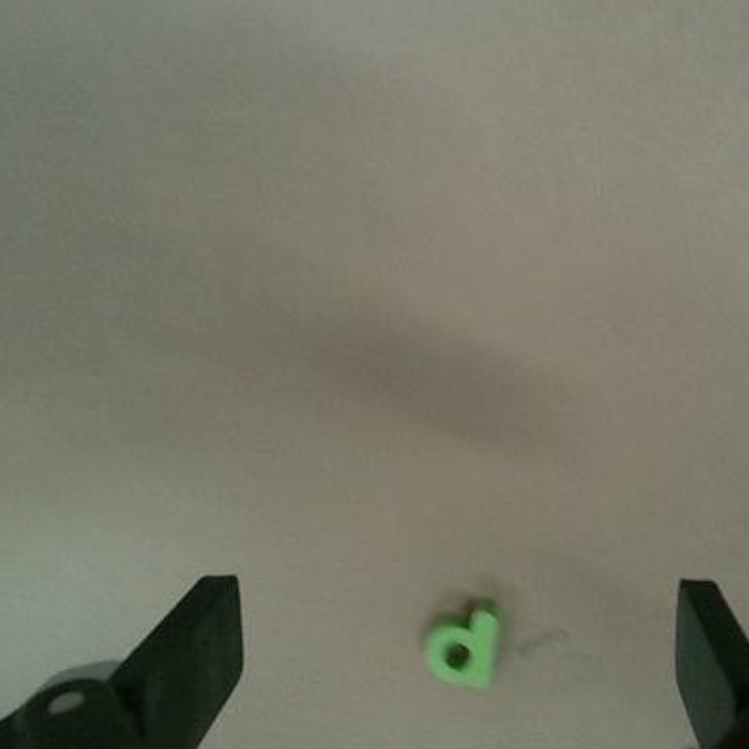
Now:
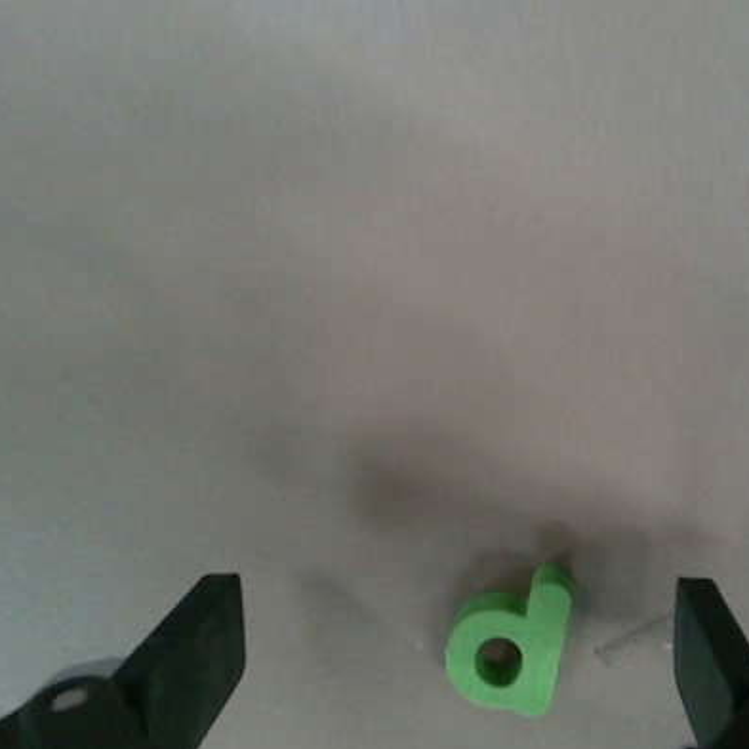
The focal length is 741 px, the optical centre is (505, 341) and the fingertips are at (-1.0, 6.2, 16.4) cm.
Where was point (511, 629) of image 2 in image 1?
[464, 638]
